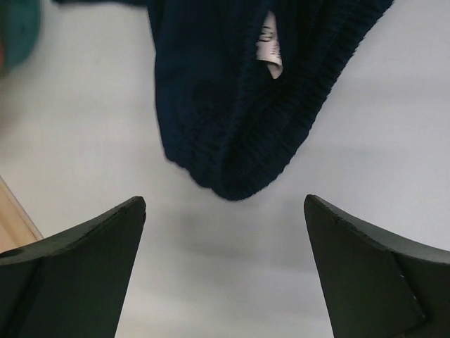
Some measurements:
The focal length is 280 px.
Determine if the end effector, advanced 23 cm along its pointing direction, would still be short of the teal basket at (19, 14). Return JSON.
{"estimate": false}
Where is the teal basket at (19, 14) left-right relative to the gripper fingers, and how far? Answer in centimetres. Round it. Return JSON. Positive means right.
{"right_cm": -17}
